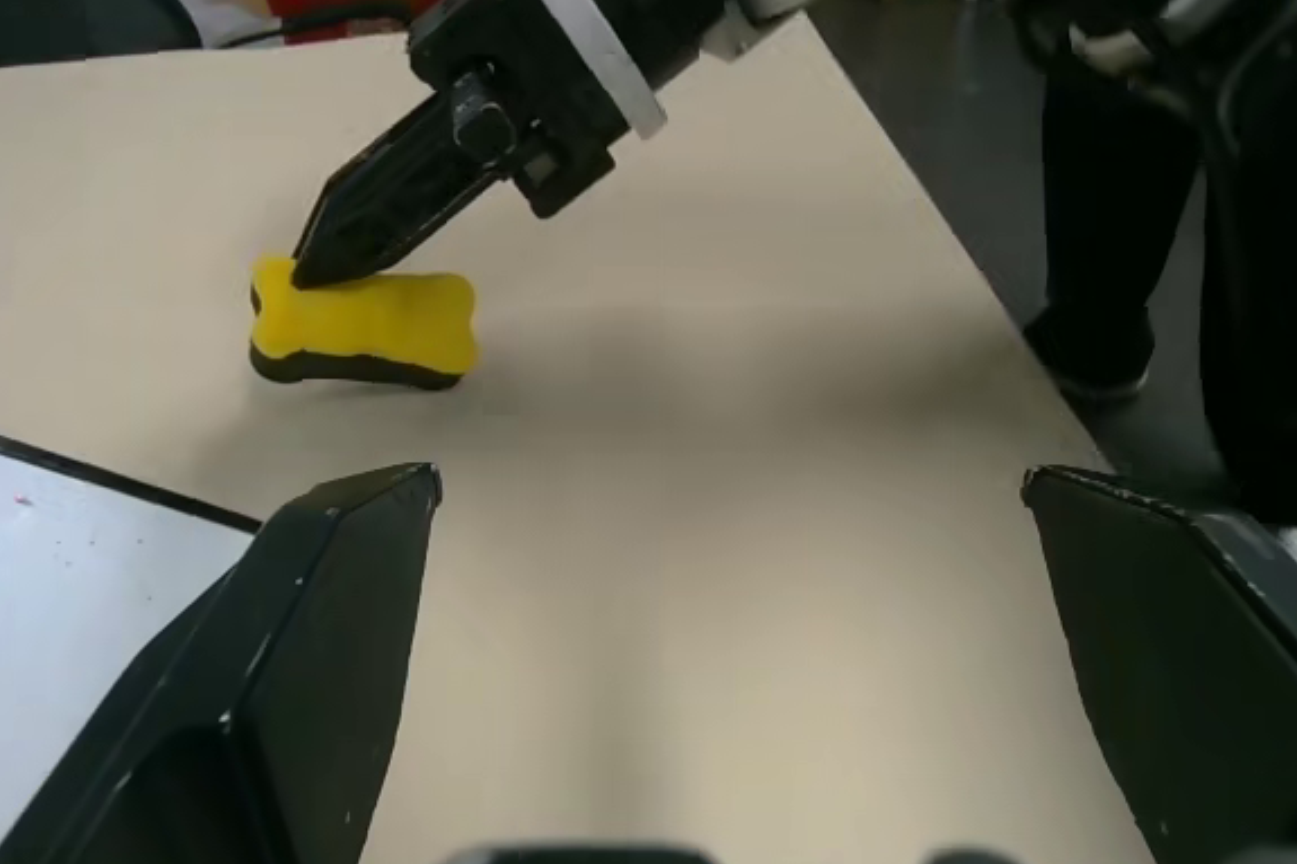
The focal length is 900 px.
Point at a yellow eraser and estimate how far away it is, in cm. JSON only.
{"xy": [400, 330], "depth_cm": 27.6}
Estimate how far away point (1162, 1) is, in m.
0.215
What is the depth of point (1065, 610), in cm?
9.6
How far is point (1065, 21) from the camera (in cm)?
22.5
